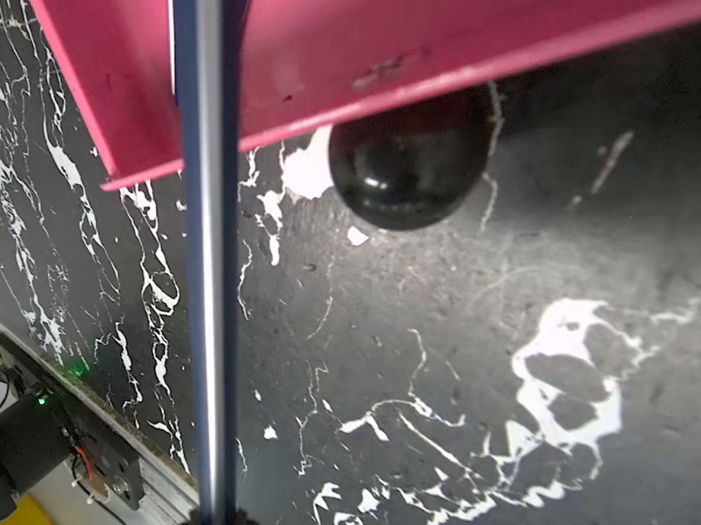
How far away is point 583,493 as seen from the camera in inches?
5.74

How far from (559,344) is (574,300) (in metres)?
0.013

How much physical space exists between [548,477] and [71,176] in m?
0.223

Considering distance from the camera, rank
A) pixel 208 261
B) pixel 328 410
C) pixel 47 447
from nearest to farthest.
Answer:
pixel 208 261 < pixel 328 410 < pixel 47 447

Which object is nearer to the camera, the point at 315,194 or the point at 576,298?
the point at 576,298

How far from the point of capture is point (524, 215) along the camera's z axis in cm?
12.2

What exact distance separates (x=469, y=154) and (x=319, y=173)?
0.182 feet

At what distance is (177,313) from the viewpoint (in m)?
0.207

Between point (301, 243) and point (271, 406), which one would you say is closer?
point (301, 243)

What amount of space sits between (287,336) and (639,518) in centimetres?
10.8

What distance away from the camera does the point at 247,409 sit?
21.1 centimetres

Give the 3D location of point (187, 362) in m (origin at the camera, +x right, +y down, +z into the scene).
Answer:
(-0.083, 0.048, 0.221)

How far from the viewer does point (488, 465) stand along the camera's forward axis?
0.157 meters

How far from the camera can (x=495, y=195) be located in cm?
12.3

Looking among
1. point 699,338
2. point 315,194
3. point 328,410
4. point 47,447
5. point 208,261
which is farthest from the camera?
point 47,447

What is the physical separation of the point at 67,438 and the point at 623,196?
0.382 meters

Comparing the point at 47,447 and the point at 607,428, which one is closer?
the point at 607,428

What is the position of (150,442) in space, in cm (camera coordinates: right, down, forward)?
(-13.7, 11.7, 29.1)

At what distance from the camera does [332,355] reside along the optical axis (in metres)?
0.170

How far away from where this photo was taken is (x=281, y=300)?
170mm

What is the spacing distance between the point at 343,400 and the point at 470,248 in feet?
0.250

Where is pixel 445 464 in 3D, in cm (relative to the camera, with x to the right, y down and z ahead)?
(2.9, 6.3, 16.6)

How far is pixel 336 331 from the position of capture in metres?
0.164
